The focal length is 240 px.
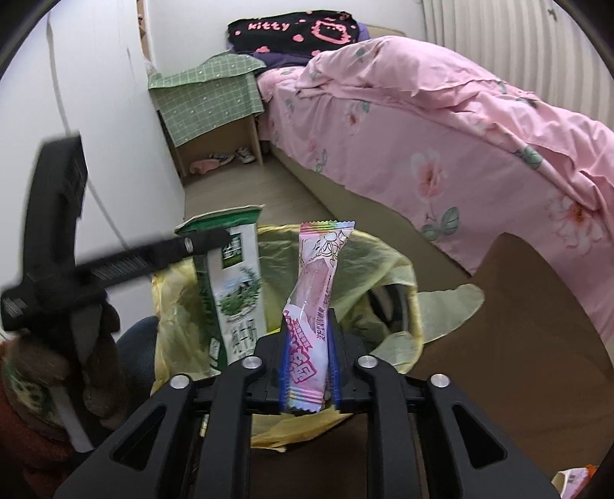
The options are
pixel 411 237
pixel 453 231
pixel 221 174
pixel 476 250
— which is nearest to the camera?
pixel 476 250

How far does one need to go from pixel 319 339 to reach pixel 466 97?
0.480m

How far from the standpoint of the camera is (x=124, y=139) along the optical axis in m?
0.531

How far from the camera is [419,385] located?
0.222 feet

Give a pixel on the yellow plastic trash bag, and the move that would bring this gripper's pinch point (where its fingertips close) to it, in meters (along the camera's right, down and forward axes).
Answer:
[395, 264], offset (0.082, -0.031, 0.083)

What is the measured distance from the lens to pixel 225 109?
1149 mm

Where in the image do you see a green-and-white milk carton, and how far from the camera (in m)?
[234, 284], 0.206 m

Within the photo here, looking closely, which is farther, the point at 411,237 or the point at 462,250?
the point at 411,237

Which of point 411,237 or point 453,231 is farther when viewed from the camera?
point 411,237

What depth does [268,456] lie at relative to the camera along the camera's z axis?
0.103 meters

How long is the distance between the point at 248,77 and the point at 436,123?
1.191m

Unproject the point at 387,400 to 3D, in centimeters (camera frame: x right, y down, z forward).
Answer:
(2.3, 4.1, 5.7)

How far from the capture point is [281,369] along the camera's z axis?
75mm

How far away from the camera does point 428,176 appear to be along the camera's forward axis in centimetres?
43.3

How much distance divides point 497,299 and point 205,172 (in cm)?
185.3

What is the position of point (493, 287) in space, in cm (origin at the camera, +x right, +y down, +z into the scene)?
(16.8, 2.6, 16.5)

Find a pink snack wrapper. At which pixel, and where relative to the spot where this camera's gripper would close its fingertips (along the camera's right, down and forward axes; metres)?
(315,307), offset (0.002, -0.015, -0.023)

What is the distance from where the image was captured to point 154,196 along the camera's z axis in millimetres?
780

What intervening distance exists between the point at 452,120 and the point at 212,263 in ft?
1.420

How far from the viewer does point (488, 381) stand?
11.5 cm
